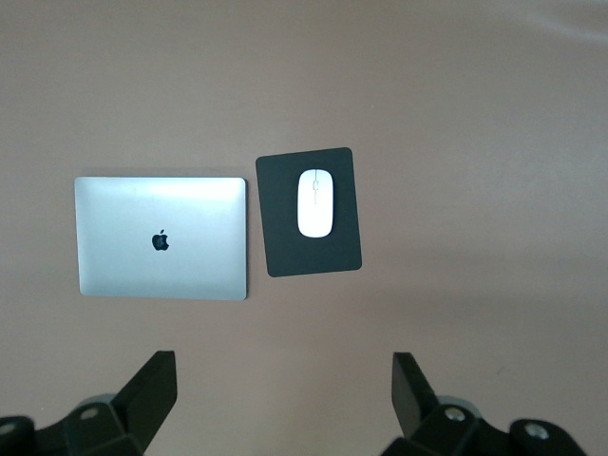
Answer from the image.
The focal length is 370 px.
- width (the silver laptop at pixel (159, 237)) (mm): 210
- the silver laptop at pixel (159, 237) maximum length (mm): 304
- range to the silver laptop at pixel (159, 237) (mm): 642
